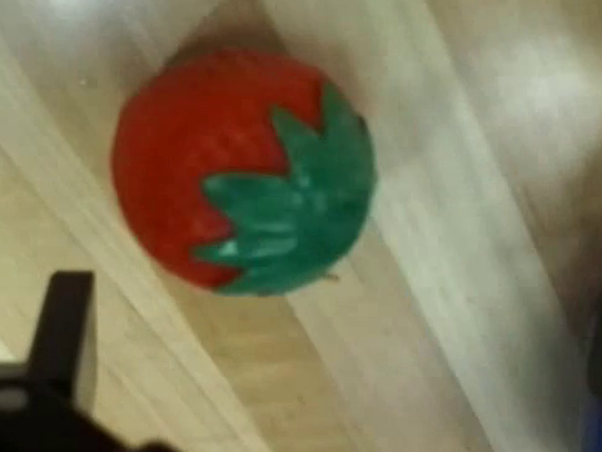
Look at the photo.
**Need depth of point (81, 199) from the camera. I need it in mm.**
201 mm

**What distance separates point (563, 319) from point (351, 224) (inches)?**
2.4 in

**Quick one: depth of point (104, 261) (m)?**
0.209 m

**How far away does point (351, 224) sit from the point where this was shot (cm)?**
16.1 cm

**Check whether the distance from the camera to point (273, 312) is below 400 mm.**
Yes

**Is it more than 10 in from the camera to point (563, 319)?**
No

